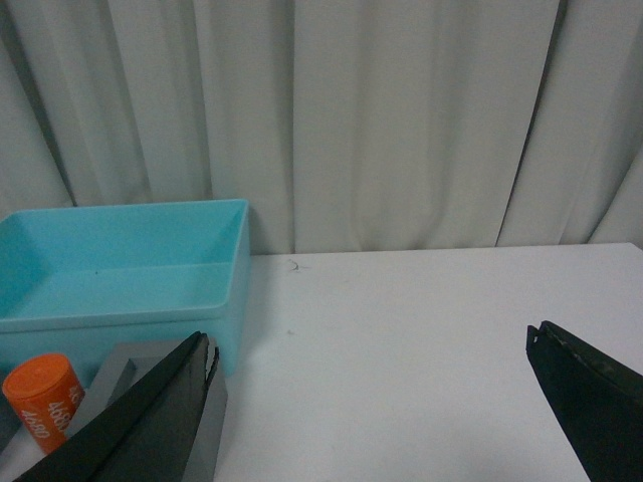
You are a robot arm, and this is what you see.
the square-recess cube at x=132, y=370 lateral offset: Left by 169 millimeters.
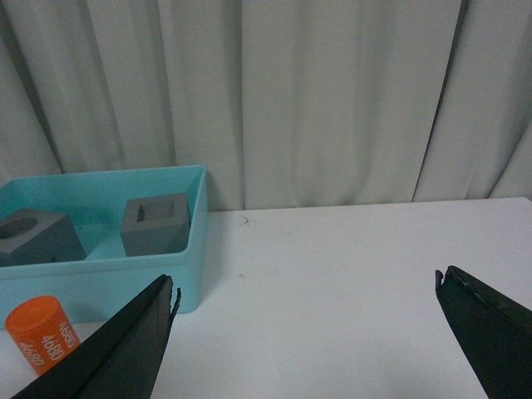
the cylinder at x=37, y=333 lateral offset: Left by 223 millimeters.
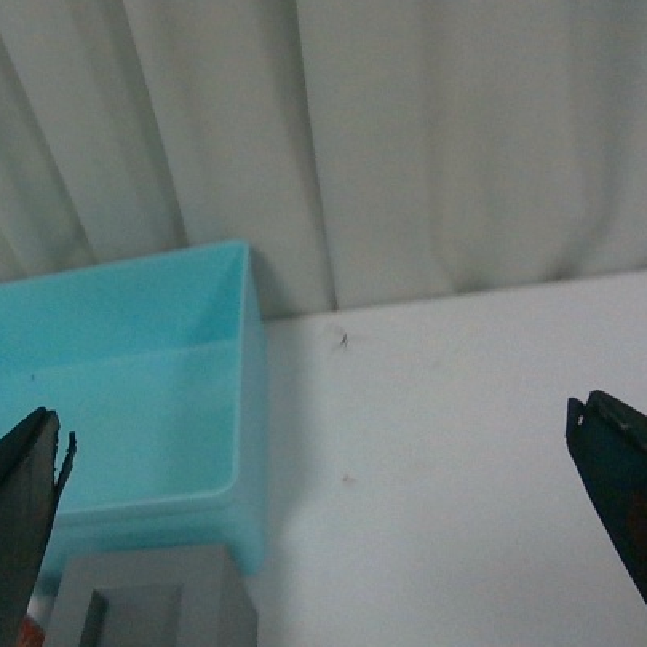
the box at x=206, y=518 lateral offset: Left by 26 millimeters.
